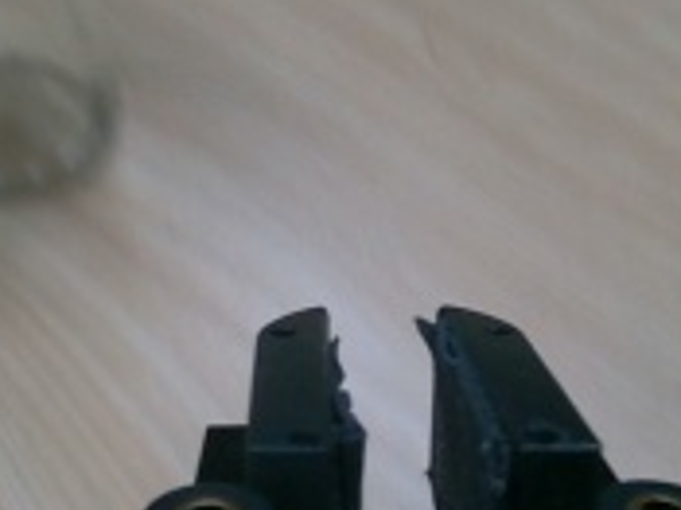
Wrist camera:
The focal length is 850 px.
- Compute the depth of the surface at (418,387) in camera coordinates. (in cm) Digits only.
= 20.5
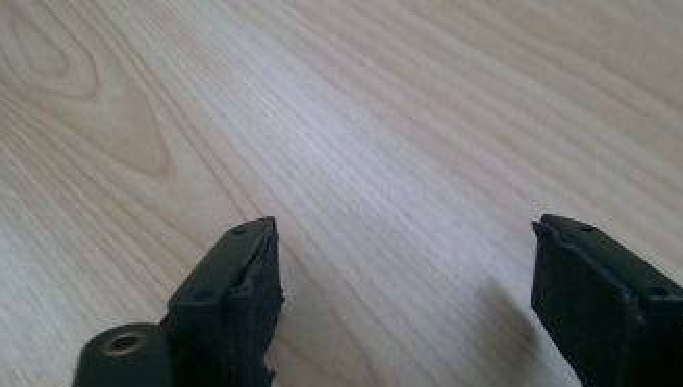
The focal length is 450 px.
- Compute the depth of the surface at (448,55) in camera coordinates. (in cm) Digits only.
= 15.9
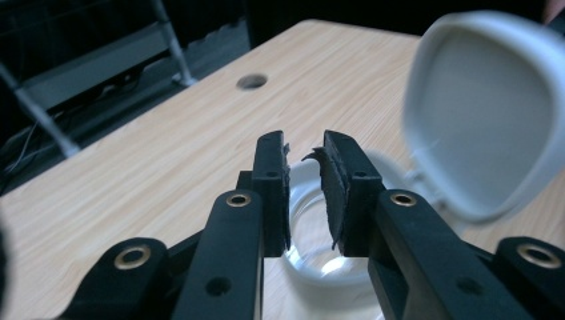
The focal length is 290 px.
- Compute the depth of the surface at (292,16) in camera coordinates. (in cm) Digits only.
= 115.6
